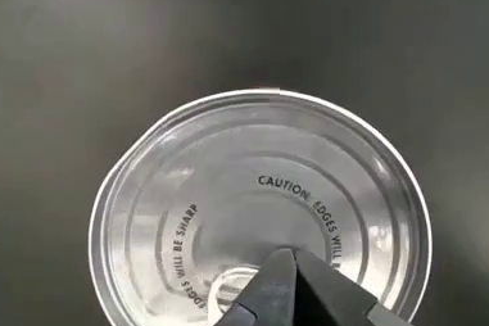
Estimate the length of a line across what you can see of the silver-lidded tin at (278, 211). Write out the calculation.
Actual size: about 9.4 cm
Endpoints: (88, 239), (419, 191)
Size in the image = sqrt((419 - 88)^2 + (239 - 191)^2) = 334 px
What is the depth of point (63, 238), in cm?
14.4
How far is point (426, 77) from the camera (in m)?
0.125
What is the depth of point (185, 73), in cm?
12.6
